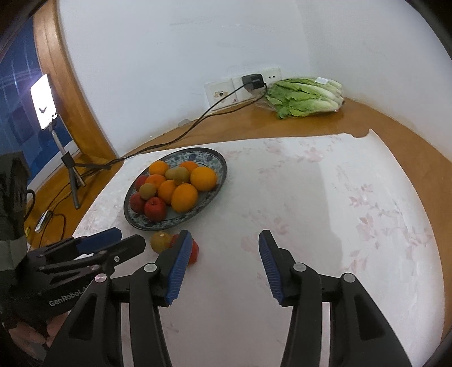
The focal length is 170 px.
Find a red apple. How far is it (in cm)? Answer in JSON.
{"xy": [156, 207], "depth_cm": 20.7}
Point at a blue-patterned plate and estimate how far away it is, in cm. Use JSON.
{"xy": [206, 157], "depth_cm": 29.2}
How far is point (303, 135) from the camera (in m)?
0.30
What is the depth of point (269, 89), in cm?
38.5
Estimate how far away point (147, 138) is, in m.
0.48
